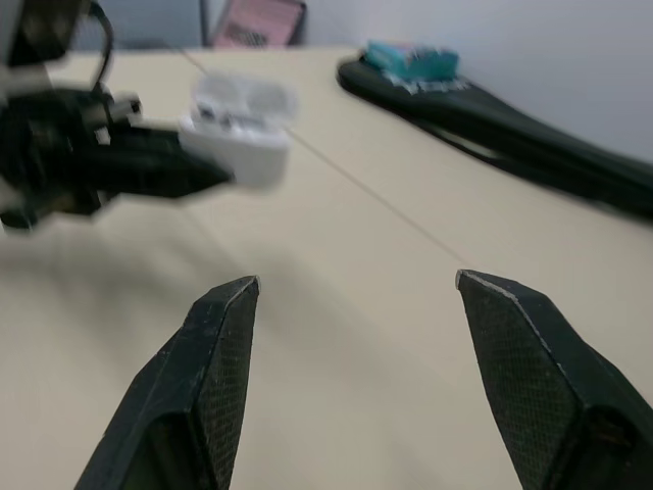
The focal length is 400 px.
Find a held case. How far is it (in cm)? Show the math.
Location: (240, 134)
Endpoints: (183, 118), (289, 141)
Apparent span = √((289 − 183)² + (141 − 118)²) = 108 px
Physical span ≈ 5.0 cm
Depth = focal length × physical span ÷ apparent span = 400 × 5.0 ÷ 108 = 18.5 cm
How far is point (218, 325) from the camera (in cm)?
7.2
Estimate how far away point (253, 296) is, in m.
0.101
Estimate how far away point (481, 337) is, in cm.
9.0
